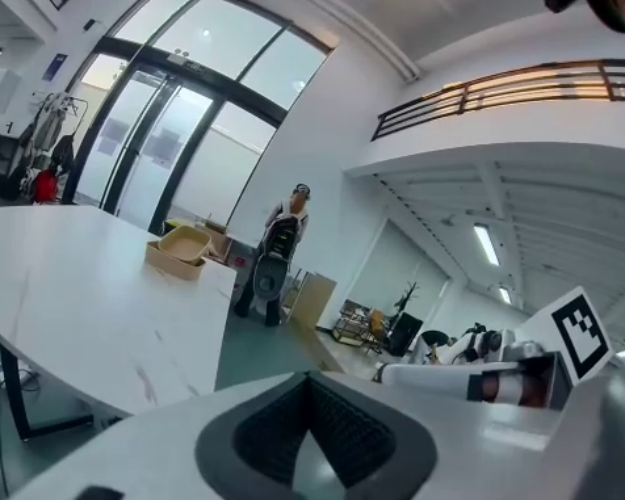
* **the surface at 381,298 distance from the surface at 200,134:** 4.47 meters
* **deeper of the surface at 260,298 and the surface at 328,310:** the surface at 328,310
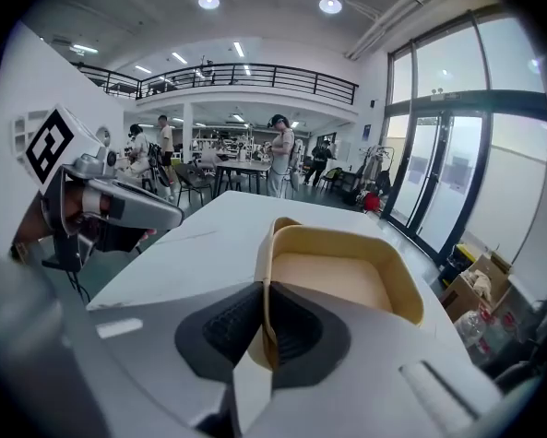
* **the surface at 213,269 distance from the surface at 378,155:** 3.77 meters
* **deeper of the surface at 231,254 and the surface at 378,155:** the surface at 378,155
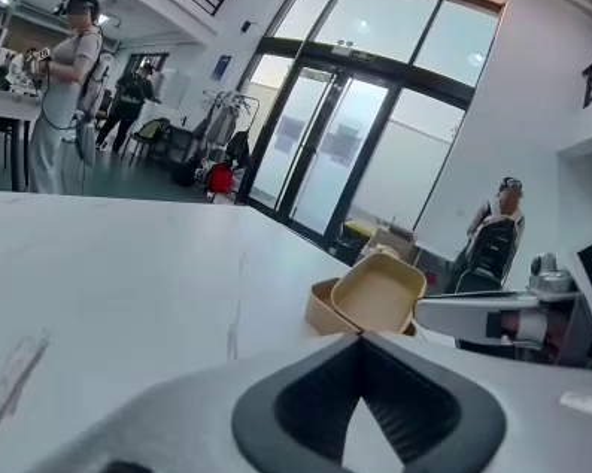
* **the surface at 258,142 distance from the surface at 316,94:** 1.13 meters
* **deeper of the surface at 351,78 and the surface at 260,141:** the surface at 260,141
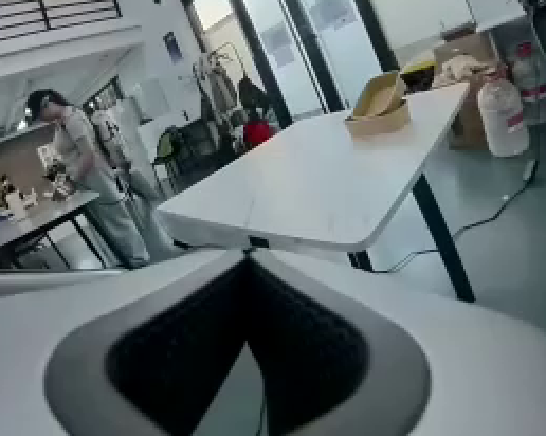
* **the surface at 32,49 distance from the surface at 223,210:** 4.82 meters
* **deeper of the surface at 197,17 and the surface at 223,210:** the surface at 197,17
